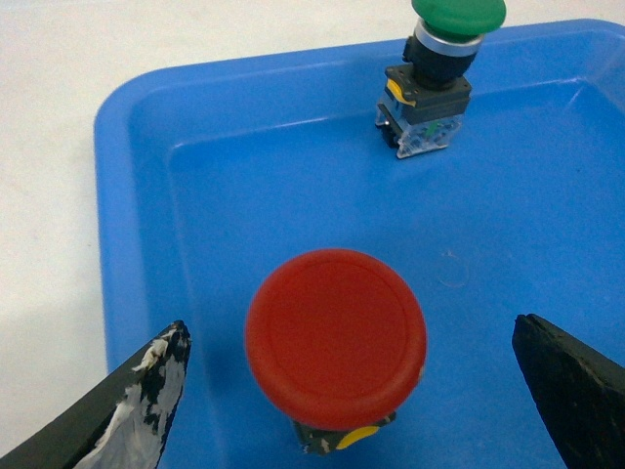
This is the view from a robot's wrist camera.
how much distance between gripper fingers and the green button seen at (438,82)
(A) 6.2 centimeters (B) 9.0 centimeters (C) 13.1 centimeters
C
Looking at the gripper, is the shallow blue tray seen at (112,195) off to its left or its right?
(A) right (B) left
B
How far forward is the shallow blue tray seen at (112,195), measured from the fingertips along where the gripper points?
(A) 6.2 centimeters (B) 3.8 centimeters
A
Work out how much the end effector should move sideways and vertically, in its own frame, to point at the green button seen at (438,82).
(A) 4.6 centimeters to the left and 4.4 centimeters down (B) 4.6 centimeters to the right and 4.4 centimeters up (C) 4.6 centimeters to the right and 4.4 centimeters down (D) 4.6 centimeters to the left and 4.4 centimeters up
B
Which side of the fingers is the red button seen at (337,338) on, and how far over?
0.5 centimeters to the left
